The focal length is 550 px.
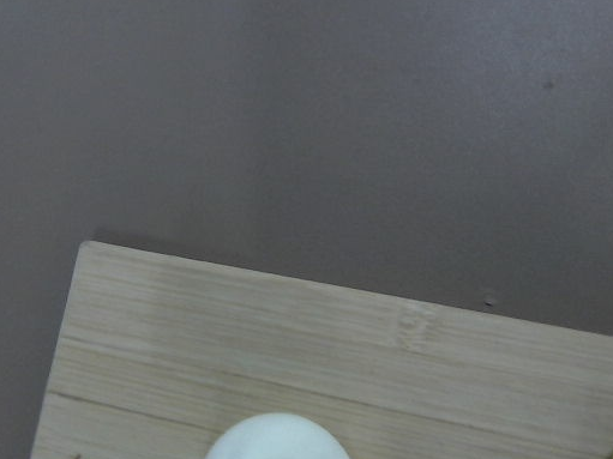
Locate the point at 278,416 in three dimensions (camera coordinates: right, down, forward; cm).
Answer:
(-1.0, 6.8, 20.0)

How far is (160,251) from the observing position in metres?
0.250

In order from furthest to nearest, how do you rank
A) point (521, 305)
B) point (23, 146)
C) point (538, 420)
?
point (23, 146) > point (521, 305) > point (538, 420)

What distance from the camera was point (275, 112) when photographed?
0.251 meters

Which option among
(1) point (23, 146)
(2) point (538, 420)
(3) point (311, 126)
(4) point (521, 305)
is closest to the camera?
(2) point (538, 420)

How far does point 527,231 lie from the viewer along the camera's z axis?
226mm

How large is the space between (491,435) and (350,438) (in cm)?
5.2

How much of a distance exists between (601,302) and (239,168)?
0.161 m

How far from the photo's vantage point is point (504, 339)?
0.205m

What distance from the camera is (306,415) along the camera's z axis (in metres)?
0.212

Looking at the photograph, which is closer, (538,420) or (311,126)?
(538,420)

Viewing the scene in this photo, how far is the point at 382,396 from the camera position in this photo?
0.209 metres

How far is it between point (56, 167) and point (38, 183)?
1.2 cm

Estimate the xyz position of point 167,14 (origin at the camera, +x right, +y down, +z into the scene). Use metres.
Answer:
(-0.066, -0.102, 0.267)

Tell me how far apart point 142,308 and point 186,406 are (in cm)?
4.4

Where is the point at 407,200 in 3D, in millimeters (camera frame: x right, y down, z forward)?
(43, -12, 236)

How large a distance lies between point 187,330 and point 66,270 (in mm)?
72

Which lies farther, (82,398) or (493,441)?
(82,398)

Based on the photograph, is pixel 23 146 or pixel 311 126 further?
pixel 23 146

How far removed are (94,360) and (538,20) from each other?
0.236 meters

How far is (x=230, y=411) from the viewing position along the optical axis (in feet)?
0.712

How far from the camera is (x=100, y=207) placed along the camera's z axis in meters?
0.257

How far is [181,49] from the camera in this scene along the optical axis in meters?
0.263
